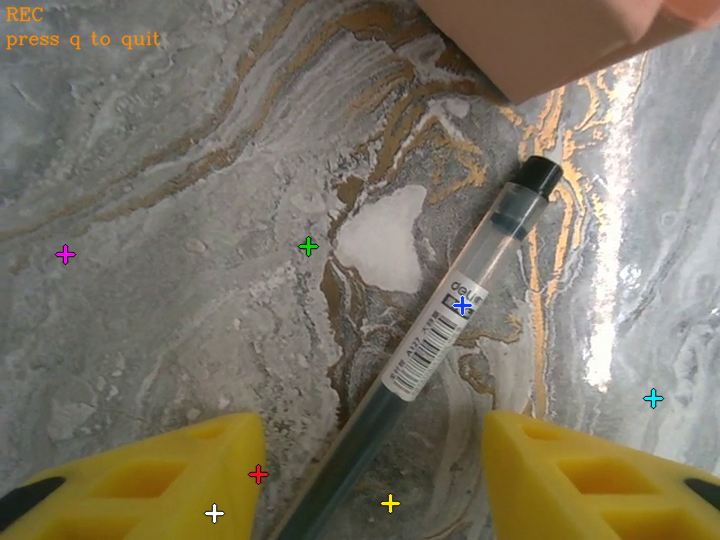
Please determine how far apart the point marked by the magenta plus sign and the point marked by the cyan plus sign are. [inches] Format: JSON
{"answer_in": 5.0}
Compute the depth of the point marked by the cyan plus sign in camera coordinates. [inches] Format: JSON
{"answer_in": 3.8}
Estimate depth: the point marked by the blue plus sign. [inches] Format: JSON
{"answer_in": 3.3}
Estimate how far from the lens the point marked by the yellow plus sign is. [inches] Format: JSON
{"answer_in": 3.8}
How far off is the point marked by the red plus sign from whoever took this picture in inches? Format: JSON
{"answer_in": 3.6}
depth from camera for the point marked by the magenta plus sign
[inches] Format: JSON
{"answer_in": 3.4}
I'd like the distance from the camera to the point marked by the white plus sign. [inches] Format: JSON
{"answer_in": 2.7}
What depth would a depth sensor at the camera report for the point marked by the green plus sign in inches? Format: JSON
{"answer_in": 3.5}
